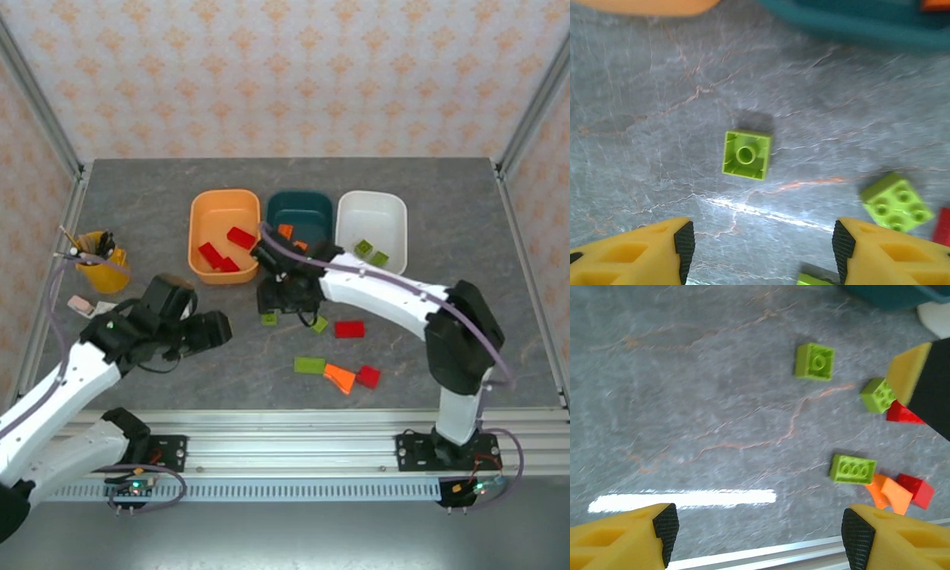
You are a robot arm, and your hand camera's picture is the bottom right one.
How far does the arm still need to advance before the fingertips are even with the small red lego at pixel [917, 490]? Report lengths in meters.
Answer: ~0.179 meters.
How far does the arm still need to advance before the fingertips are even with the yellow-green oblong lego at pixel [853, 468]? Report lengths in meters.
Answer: ~0.164 meters.
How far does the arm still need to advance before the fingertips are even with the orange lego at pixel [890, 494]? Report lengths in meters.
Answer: ~0.156 meters.
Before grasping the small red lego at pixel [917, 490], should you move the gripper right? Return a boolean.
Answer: True
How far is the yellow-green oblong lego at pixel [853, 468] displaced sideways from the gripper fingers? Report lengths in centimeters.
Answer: 11.3 centimeters to the right.
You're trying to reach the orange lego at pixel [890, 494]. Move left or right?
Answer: Right.
